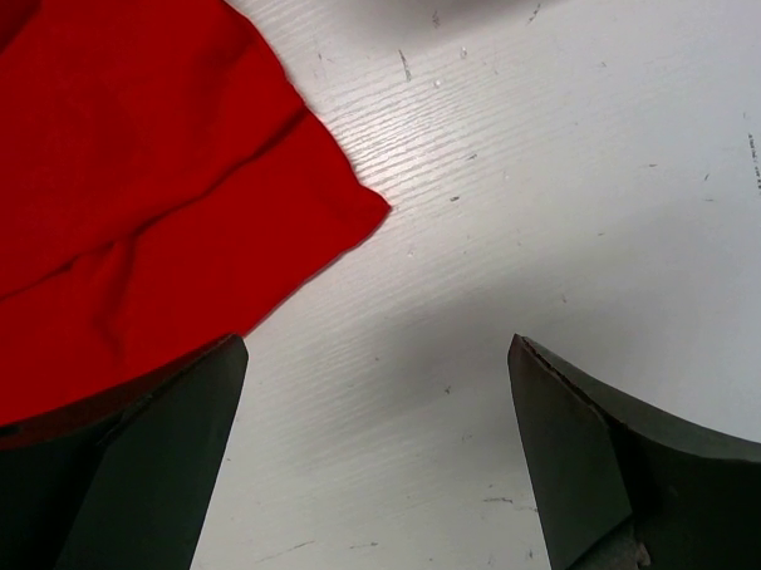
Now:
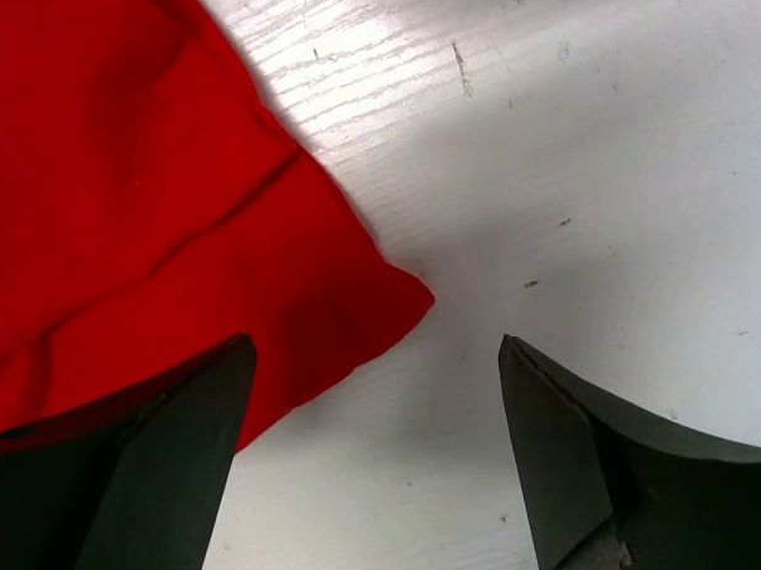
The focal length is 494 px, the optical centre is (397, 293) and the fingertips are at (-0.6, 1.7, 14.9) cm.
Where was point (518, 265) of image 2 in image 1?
[445, 186]
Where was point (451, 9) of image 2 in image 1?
[397, 33]
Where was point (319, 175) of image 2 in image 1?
[319, 126]
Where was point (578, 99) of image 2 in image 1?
[474, 80]
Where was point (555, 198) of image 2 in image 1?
[466, 141]
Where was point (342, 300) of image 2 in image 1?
[330, 209]
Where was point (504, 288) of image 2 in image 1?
[437, 201]
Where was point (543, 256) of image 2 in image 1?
[461, 179]
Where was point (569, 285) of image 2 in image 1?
[480, 199]
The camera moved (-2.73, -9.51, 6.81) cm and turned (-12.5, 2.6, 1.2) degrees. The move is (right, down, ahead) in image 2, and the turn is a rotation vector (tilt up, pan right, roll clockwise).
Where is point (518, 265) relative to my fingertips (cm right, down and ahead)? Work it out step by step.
In image 1: (445, 186)
Lens distortion: small
Without the rotation = (445, 186) rotated by (12.5, -2.6, -1.2) degrees = (422, 65)
Disparity in y = 65 - 265 = -200 px
Pixels from centre = 65 - 293 = -228 px
Depth = (focal length · move down - pixels from centre · move ahead) / disparity = (494 · (-9.51) - (-228) · 6.81) / (-200) = (-4697.94 - (-1552.68)) / (-200) = -3145.26 / (-200) = 15.7 cm
Right of the camera = (x - centre x) · depth / focal length = (518 - 397) · 15.7 / 494 = 3.8 cm
Down from the camera = (y - centre y) · depth / focal length = (265 - 293) · 15.7 / 494 = -0.9 cm
From the fingertips = (right, down, depth) - fingertips = (3.8, -0.9, 15.7) - (-0.6, 1.7, 14.9) = (4.4, -2.6, 0.8) cm
Between the fingers? no
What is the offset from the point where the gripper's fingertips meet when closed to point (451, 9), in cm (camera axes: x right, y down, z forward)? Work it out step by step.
In image 1: (397, 33)
Lens distortion: small
Without the rotation = (397, 33) rotated by (12.5, -2.6, -1.2) degrees = (365, -126)
Disparity in y = -126 - 9 = -135 px
Pixels from centre = -126 - 293 = -419 px
Depth = (focal length · move down - pixels from centre · move ahead) / disparity = (494 · (-9.51) - (-419) · 6.81) / (-135) = (-4697.94 - (-2853.39)) / (-135) = -1844.55 / (-135) = 13.7 cm
Right of the camera = (x - centre x) · depth / focal length = (451 - 397) · 13.7 / 494 = 1.5 cm
Down from the camera = (y - centre y) · depth / focal length = (9 - 293) · 13.7 / 494 = -7.9 cm
From the fingertips = (right, down, depth) - fingertips = (1.5, -7.9, 13.7) - (-0.6, 1.7, 14.9) = (2.1, -9.6, -1.2) cm
Between the fingers? no
